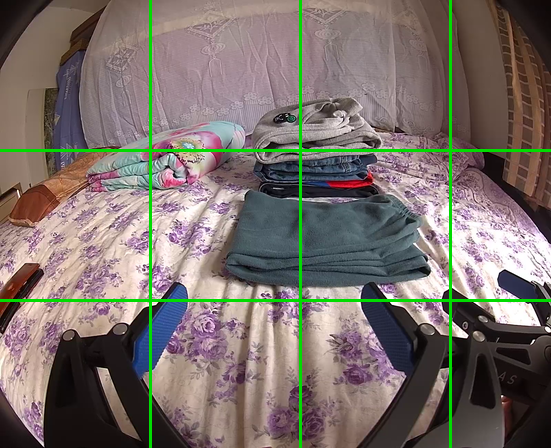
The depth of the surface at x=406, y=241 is 235 millimetres.
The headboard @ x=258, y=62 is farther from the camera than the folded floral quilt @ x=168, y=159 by 197 millimetres.
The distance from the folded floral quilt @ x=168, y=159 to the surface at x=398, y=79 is 816 millimetres.
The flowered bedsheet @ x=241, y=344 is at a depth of 151 millimetres.
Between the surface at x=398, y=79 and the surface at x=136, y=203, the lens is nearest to the surface at x=136, y=203.
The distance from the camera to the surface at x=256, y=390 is 113 millimetres.
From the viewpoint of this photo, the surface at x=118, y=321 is 148 millimetres away.
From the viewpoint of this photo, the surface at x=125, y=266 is 207 millimetres away.
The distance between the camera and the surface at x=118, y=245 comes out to 239 millimetres.
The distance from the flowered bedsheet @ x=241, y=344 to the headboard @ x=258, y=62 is 857 millimetres.
